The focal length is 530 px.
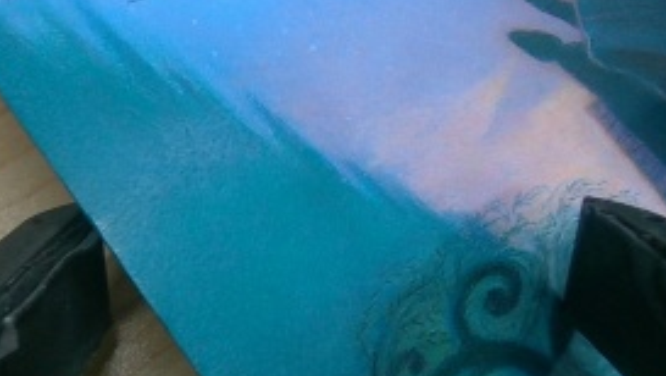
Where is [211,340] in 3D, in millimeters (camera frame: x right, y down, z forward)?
(-17, 22, 73)

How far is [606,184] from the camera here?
11.0 centimetres

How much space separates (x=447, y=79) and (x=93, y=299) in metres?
0.076

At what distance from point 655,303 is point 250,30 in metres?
0.076

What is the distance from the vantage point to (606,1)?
5.52 inches

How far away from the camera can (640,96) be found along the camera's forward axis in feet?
0.420

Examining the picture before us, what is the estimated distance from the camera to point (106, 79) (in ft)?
0.268

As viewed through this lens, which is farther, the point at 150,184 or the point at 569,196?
the point at 569,196

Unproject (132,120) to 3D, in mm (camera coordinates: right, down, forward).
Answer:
(-32, -11, 81)

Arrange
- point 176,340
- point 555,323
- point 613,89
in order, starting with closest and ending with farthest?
point 176,340 → point 555,323 → point 613,89

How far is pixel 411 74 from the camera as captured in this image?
0.103m

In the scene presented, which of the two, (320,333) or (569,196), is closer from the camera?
(320,333)

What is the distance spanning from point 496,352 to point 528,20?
0.075 m

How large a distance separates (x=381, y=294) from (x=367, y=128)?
2.9 cm

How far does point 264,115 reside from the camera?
0.089 m

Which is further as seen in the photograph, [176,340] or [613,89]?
[613,89]

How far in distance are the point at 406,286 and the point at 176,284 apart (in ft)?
0.120

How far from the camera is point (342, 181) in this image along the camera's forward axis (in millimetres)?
90

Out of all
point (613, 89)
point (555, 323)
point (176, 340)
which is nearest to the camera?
point (176, 340)

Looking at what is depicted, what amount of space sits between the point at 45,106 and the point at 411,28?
70mm

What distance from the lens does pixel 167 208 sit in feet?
0.255

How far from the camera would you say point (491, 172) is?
101 mm

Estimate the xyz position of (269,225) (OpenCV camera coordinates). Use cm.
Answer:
(-1.0, 0.6, 8.3)
